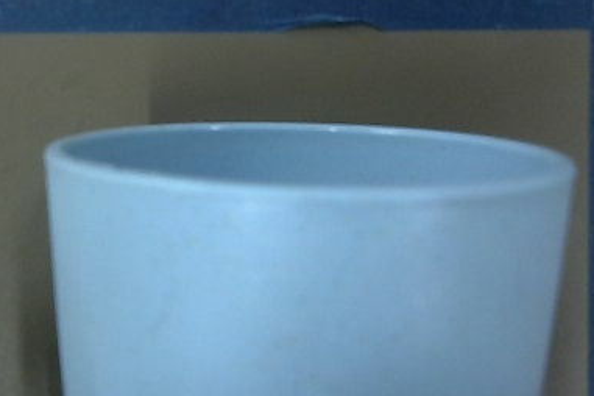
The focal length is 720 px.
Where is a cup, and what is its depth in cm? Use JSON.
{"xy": [307, 311], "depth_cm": 8.9}
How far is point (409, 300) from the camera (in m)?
0.09
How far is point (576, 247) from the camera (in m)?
0.16
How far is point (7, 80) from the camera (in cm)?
14.8
